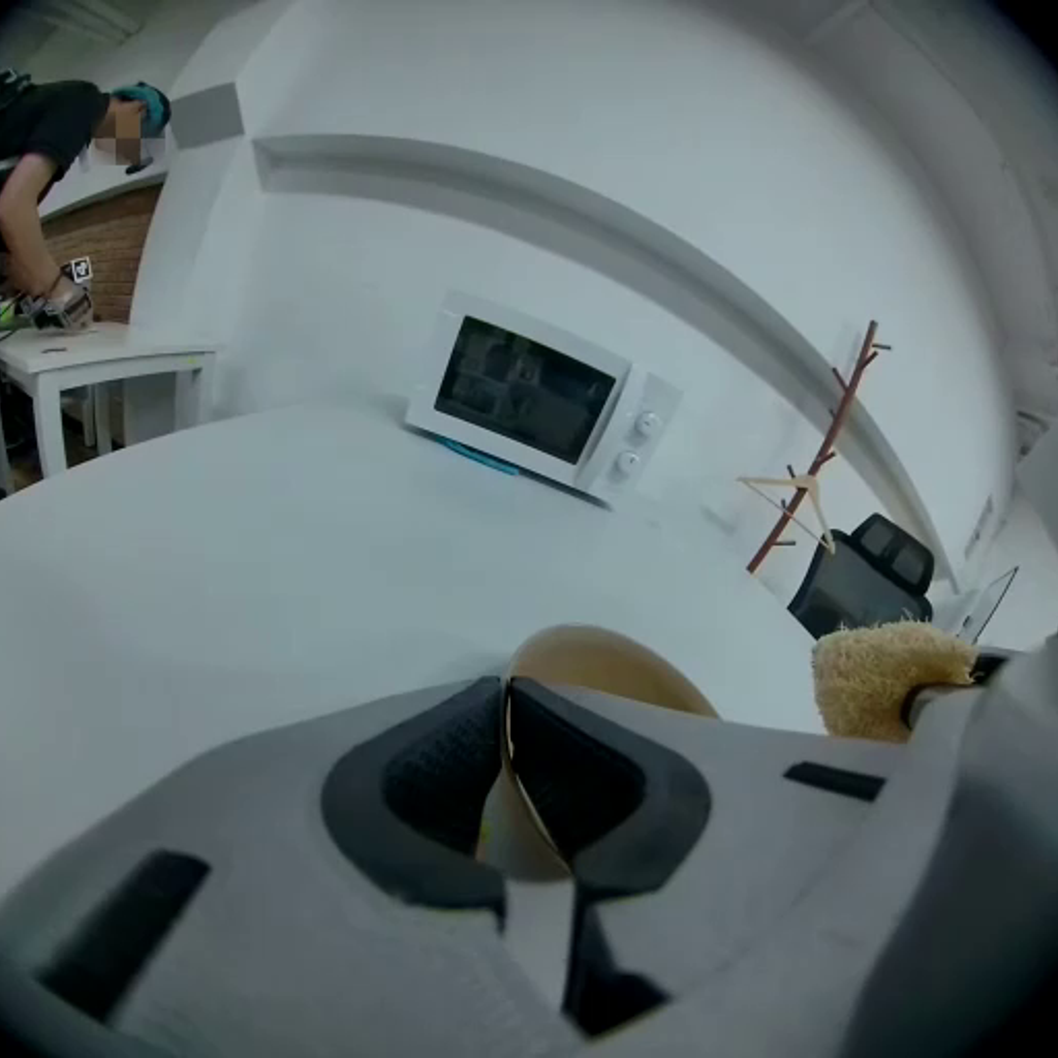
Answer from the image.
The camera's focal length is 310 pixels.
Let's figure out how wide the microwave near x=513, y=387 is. Around 234 mm
